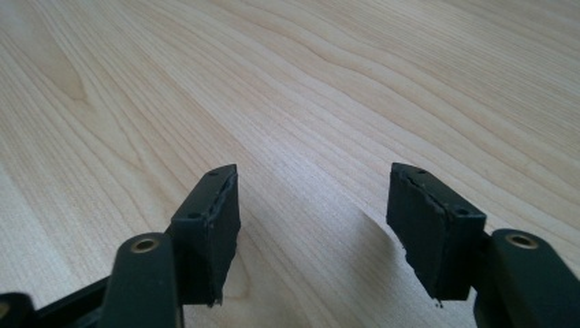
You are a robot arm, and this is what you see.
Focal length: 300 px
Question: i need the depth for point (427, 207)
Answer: 7.3 centimeters

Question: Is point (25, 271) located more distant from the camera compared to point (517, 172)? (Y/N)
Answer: N

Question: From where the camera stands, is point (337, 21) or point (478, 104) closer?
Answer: point (478, 104)

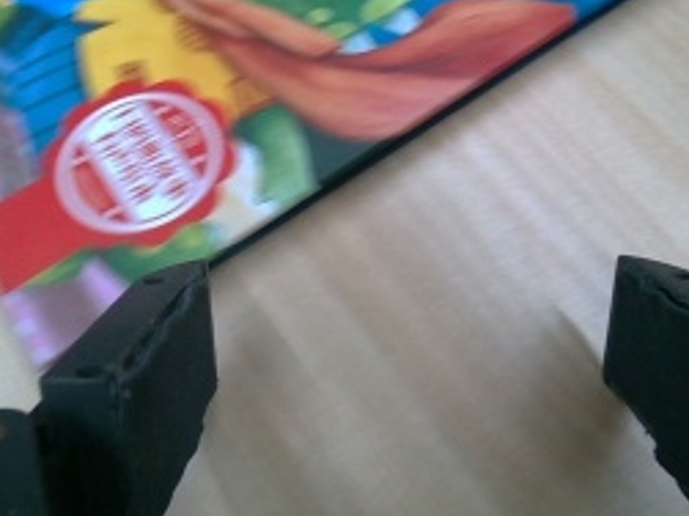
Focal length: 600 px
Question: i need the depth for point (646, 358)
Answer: 7.8 centimeters

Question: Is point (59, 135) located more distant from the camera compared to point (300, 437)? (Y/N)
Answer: Y

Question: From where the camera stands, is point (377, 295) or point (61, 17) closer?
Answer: point (377, 295)

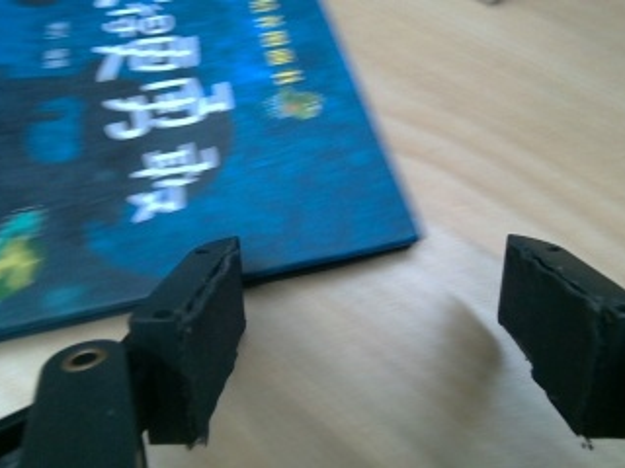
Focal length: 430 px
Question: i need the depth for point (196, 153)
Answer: 11.1 centimeters

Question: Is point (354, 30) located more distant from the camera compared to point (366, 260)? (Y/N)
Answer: Y

